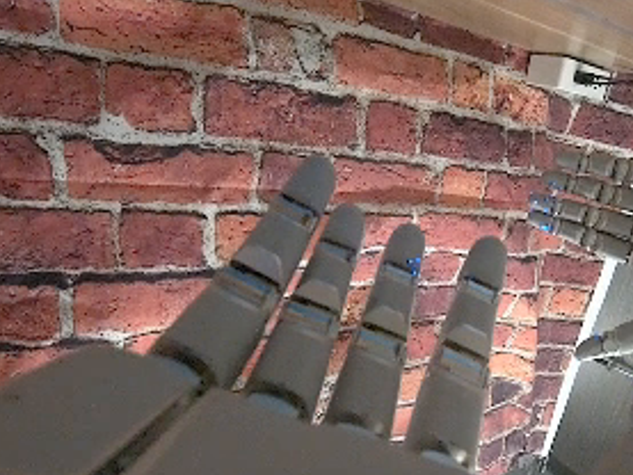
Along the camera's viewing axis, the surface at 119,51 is 60 centimeters out.
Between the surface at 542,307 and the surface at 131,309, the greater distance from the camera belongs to the surface at 542,307.
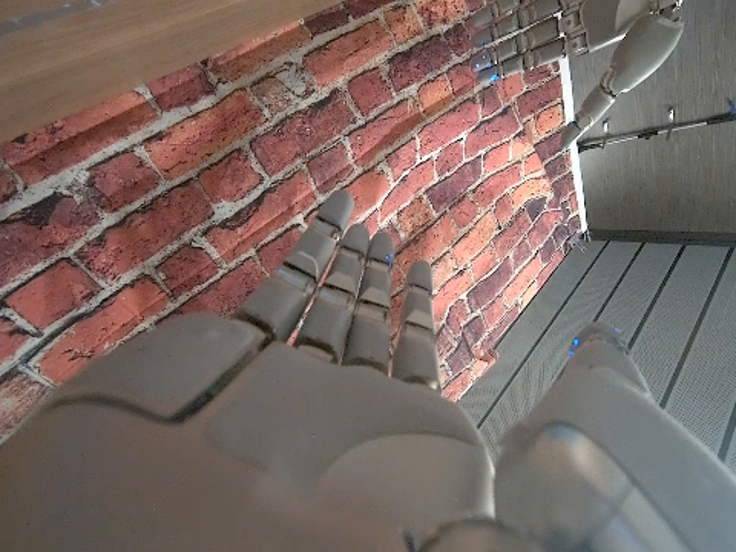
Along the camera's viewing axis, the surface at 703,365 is 145 centimeters out.
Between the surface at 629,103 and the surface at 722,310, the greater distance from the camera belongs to the surface at 629,103.
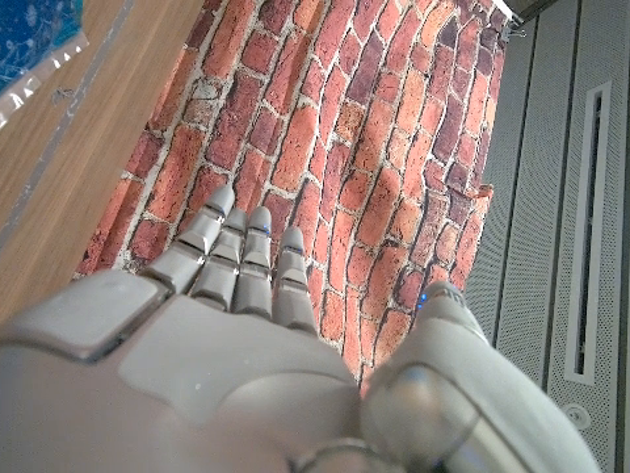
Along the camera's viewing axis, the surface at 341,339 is 66 centimeters out.
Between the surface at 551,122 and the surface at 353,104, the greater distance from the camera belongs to the surface at 551,122.
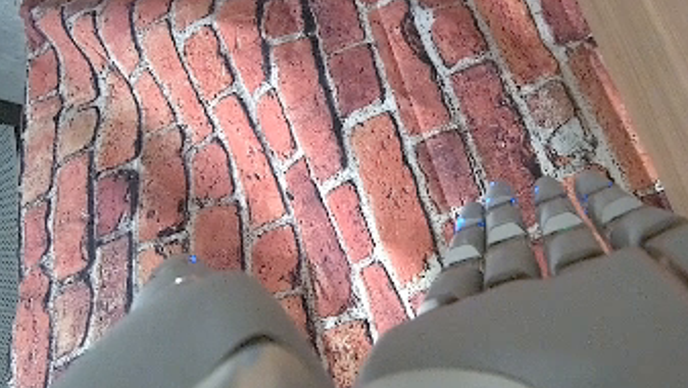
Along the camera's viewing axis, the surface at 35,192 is 81 centimeters out.
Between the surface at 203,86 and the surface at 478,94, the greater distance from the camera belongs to the surface at 203,86.
